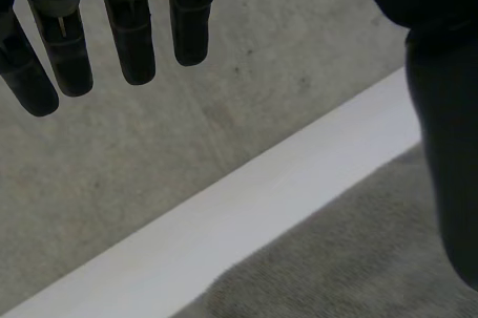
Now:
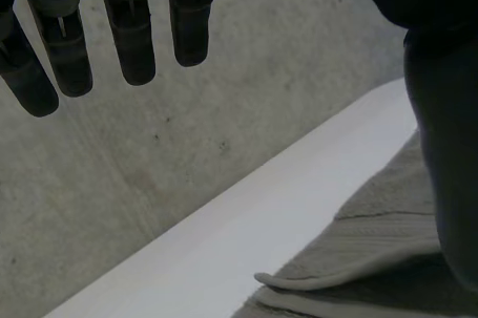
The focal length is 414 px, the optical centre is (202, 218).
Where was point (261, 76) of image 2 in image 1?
[348, 8]
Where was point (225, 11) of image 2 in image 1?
out of view
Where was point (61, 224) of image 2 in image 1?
[141, 152]
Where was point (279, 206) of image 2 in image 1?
[367, 142]
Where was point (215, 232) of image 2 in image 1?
[296, 166]
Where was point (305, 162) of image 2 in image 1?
[392, 100]
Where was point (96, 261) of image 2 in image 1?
[172, 191]
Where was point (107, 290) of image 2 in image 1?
[185, 217]
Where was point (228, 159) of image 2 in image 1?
[307, 96]
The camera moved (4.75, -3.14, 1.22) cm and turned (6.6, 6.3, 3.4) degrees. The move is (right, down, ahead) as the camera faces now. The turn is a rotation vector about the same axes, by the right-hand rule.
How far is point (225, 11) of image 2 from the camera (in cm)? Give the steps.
Match in image 1: out of view, so can't triangulate
Depth by eye ≈ 78.1 cm
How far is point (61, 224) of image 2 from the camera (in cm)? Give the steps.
Match in image 1: (141, 152)
Lens distortion: small
Without the rotation = (141, 152) rotated by (-6.6, -6.3, -3.4) degrees = (92, 204)
Shift in x = 92 - 61 = 31 px
Pixels from centre = 92 - 202 = -110 px
Depth = (focal length × move right - pixels from centre × move ahead) / shift = (414 × 4.75 - (-110) × 1.22) / 31 = (1966.5 - (-134.2)) / 31 = 2100.7 / 31 = 67.8 cm
